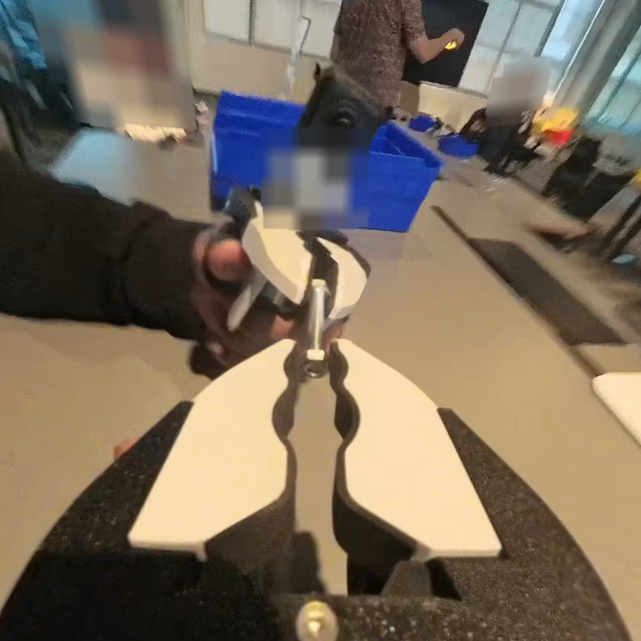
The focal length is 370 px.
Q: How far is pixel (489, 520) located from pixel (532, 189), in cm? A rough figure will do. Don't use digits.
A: Five hundred thirty-one centimetres.
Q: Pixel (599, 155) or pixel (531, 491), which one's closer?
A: Pixel (531, 491).
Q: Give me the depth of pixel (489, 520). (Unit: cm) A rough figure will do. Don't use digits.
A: Six centimetres.
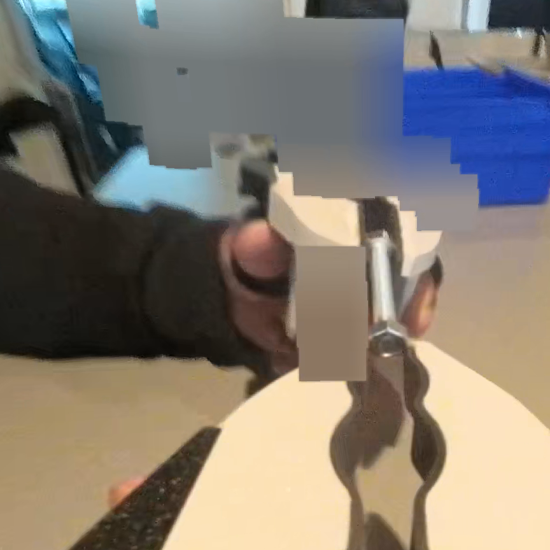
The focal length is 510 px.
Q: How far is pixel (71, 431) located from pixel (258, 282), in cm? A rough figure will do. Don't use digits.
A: Fourteen centimetres.
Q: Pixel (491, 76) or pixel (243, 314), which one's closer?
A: Pixel (243, 314).
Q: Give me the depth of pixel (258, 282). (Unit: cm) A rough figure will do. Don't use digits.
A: Twenty-four centimetres.
